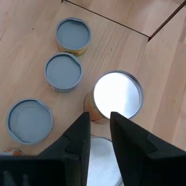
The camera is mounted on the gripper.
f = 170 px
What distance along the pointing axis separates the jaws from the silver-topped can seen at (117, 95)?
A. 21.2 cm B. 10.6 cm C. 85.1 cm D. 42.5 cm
B. 10.6 cm
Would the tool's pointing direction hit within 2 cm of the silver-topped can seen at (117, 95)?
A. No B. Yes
A. No
